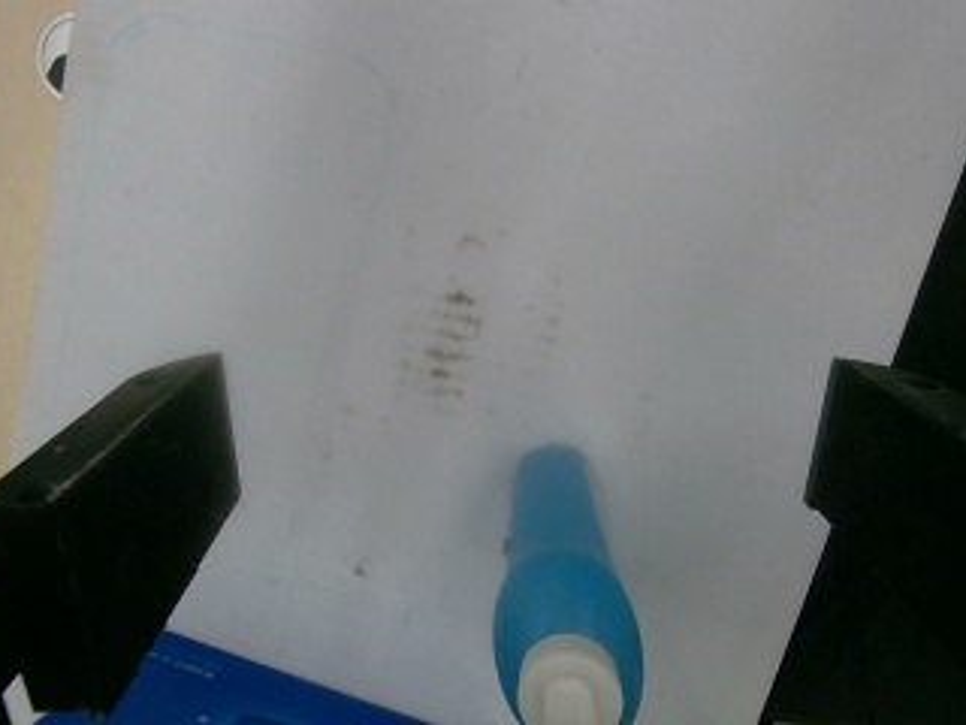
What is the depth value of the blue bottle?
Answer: 21.2 cm
